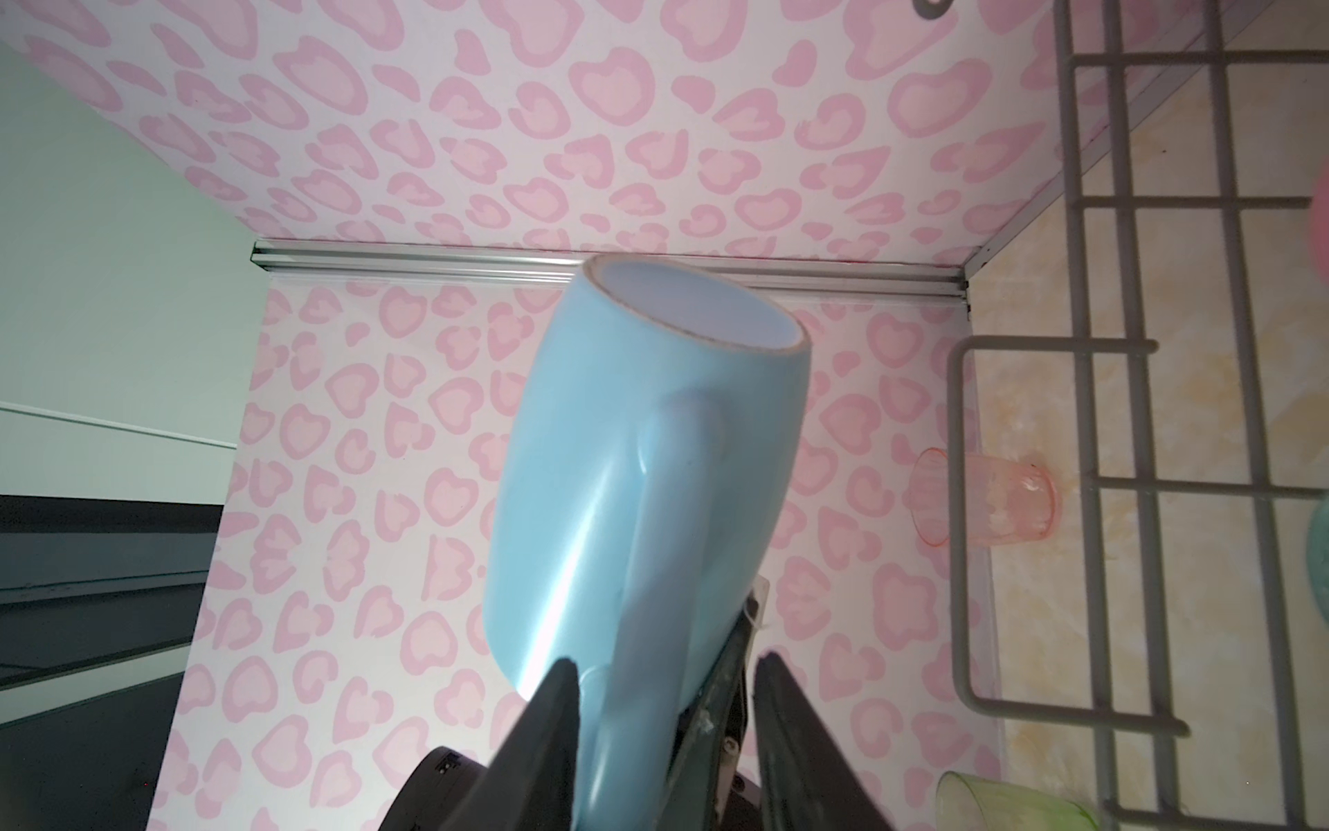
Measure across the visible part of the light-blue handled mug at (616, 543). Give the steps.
True span ~ 6.7 cm
Endpoints: (496, 509), (752, 583)
Span in pixels = sqrt((752 - 496)**2 + (583 - 509)**2) = 266 px
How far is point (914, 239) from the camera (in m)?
0.55
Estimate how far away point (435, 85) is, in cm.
41.2
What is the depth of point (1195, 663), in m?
0.28
